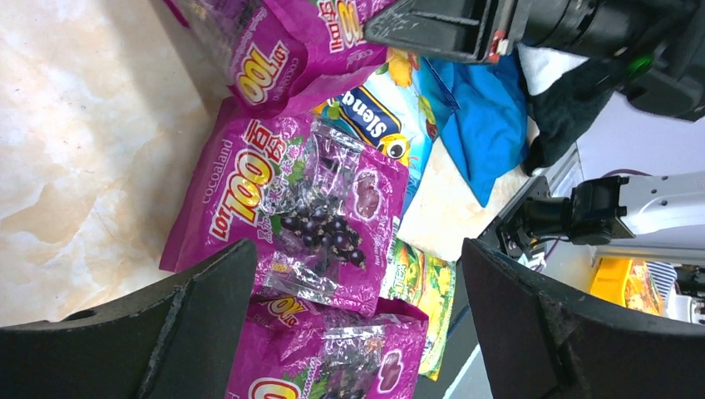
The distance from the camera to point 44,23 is 200 mm.
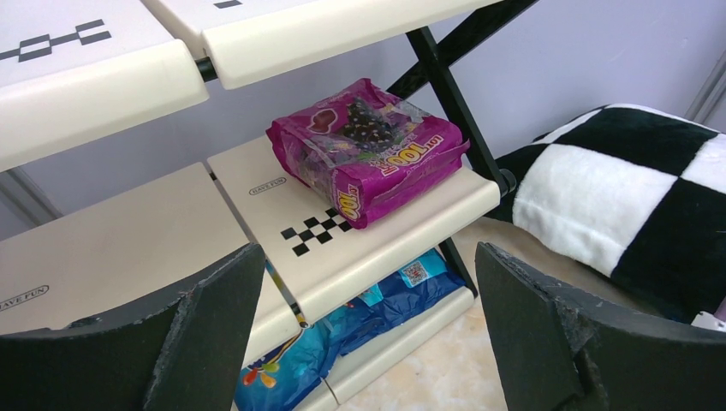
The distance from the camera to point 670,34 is 624 mm.
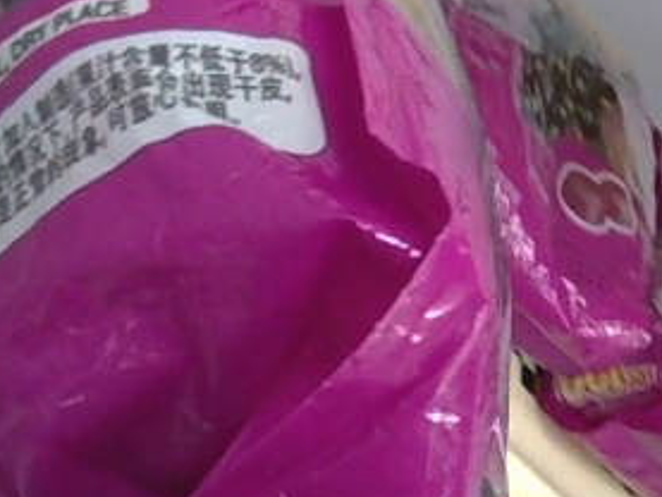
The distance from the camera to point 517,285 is 338 mm.
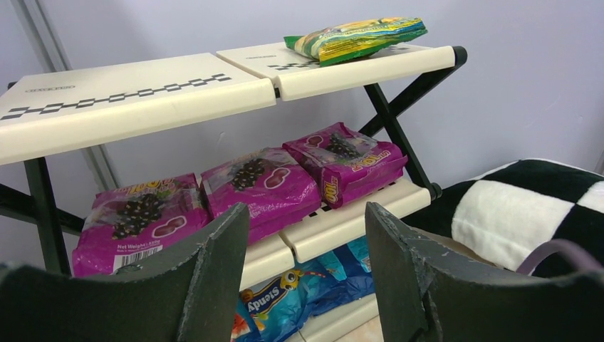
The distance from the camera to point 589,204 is 468 mm.
